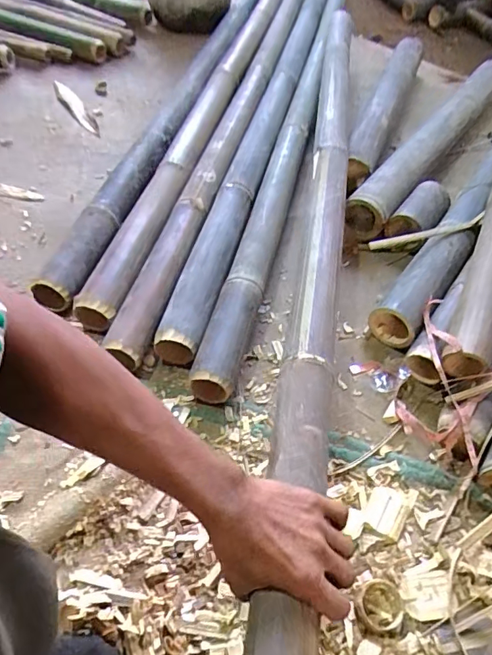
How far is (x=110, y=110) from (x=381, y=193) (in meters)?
0.64

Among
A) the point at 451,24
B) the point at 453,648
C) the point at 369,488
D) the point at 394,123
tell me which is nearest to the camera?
the point at 453,648

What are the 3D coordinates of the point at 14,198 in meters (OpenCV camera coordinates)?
(-0.417, -0.232, 0.894)

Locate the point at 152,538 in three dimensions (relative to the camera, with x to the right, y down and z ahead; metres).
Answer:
(-0.103, 0.235, 0.536)

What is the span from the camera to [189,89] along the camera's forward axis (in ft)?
3.58

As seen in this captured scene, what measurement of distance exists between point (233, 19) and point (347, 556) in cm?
130.1

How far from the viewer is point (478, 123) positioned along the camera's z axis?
1223 mm

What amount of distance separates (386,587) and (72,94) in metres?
1.12

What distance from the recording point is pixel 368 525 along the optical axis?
55.2 cm

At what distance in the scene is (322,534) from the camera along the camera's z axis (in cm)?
41.3

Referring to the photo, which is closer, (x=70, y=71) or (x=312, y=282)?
(x=312, y=282)

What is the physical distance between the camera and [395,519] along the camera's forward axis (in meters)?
0.56

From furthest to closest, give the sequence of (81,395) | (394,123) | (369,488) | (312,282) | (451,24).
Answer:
1. (451,24)
2. (394,123)
3. (312,282)
4. (369,488)
5. (81,395)

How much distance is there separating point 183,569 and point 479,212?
0.72 metres

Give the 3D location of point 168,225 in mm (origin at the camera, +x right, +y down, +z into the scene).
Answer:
(-125, -163, 792)

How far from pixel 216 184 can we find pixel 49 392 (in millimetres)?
598

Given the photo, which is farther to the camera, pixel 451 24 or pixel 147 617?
pixel 451 24

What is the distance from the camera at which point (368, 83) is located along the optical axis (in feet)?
4.36

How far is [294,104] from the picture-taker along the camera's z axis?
1.01m

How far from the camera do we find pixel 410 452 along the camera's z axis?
2.026ft

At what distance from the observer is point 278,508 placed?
0.42 metres

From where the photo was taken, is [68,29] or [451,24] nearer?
[68,29]

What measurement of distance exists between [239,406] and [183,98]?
71.5cm
